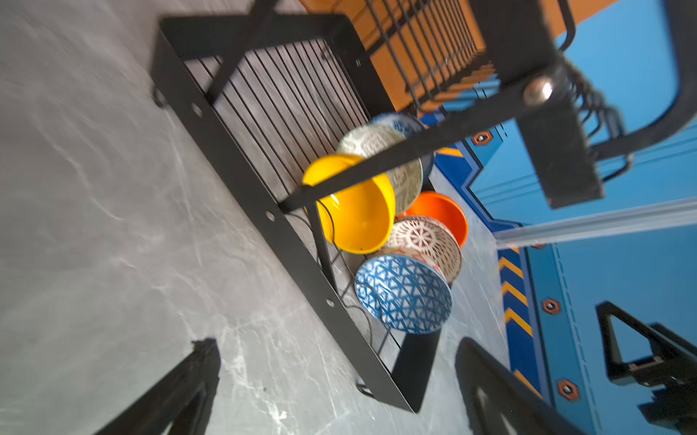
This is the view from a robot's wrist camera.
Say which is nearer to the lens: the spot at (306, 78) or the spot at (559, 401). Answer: the spot at (306, 78)
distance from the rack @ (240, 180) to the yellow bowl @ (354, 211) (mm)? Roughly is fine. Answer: 133 millimetres
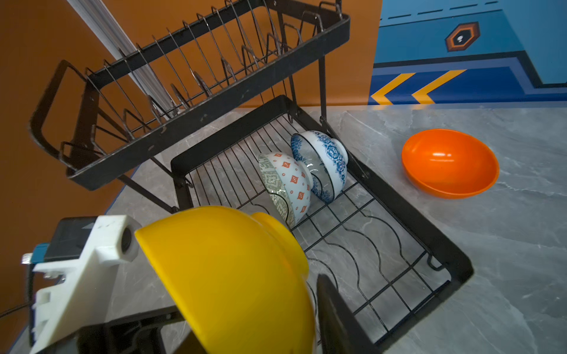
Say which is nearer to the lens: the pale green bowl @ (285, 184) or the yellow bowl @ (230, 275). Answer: the yellow bowl
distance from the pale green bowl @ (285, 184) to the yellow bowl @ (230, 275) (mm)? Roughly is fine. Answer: 189 millimetres
